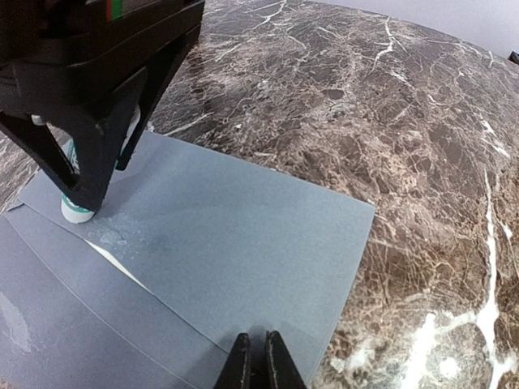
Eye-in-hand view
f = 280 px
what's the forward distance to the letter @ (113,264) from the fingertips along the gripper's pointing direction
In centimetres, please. 3.5
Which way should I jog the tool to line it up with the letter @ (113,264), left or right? left
